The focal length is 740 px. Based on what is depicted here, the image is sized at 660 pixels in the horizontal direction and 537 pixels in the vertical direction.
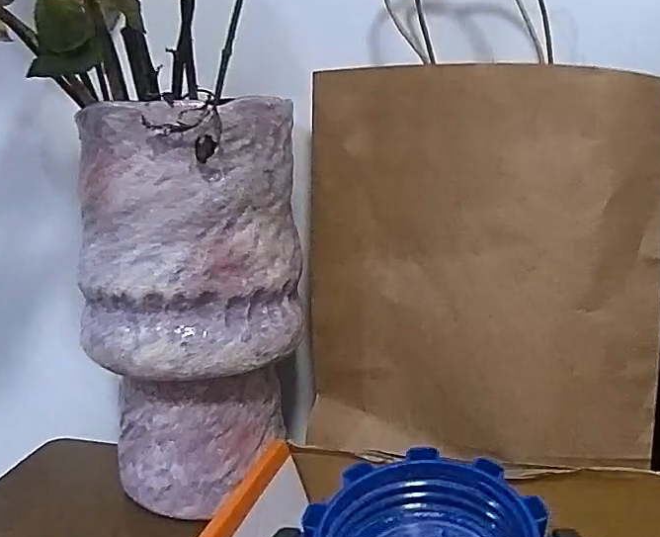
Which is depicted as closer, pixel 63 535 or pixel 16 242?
pixel 63 535

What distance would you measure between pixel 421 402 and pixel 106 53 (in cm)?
26.3

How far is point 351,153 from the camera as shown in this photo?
1.393 feet

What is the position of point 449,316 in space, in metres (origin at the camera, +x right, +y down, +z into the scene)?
(0.065, 0.026, 0.402)

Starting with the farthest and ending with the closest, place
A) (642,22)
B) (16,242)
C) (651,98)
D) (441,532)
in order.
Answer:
(16,242) > (642,22) > (651,98) > (441,532)

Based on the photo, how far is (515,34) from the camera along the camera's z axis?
1.411 ft

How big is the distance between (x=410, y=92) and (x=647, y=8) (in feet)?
0.522

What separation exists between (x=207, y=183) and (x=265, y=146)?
4.0cm

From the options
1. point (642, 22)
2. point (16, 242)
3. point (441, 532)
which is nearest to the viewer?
point (441, 532)

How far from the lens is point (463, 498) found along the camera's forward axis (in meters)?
0.150

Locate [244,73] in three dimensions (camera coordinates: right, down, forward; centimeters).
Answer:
(-5.8, -12.9, 47.5)

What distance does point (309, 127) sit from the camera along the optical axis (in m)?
0.468

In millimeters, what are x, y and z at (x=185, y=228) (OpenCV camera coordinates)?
(-74, -21, 371)

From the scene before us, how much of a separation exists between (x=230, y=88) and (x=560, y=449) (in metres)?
0.307

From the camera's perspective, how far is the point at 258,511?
0.310 meters

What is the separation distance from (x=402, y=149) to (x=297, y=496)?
19.6 centimetres

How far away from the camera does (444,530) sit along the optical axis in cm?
14.6

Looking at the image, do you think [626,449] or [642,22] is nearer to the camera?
[626,449]

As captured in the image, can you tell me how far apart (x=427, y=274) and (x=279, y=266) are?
8.2 centimetres

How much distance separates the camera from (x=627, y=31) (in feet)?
1.349

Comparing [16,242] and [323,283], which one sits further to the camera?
[16,242]

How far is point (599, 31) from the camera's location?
416 millimetres

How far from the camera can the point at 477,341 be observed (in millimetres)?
397
